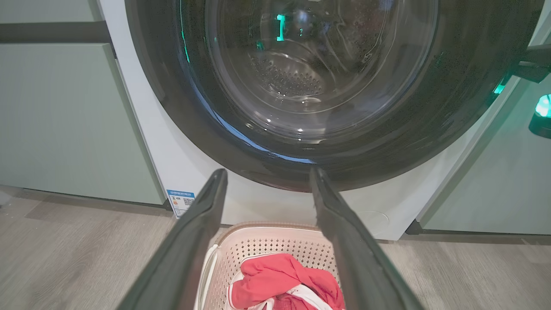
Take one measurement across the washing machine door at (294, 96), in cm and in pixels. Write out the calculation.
Real span ~ 46.9 cm
Edge pixels: (156, 96), (490, 96)
Span in the image = 490 - 156 = 334 px
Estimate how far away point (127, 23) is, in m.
0.268
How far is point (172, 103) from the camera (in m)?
0.332
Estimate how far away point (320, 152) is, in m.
0.365
